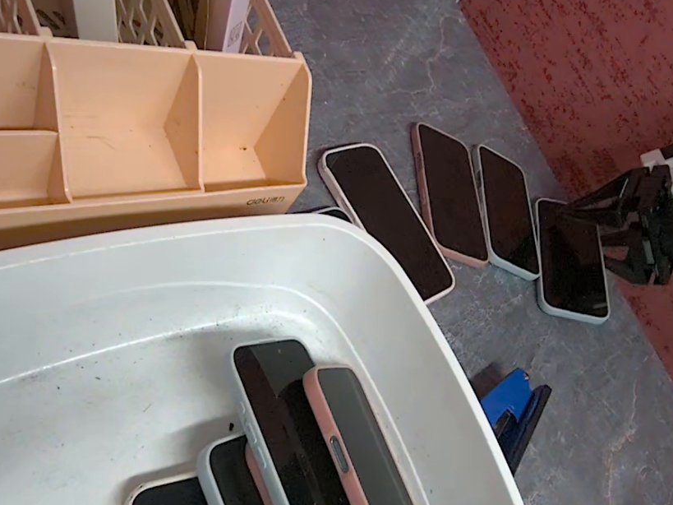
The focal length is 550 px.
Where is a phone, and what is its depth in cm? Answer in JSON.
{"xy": [360, 178], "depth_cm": 49.3}
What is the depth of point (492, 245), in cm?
56.0
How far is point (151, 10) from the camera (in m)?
0.351
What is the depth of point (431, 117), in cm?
61.5
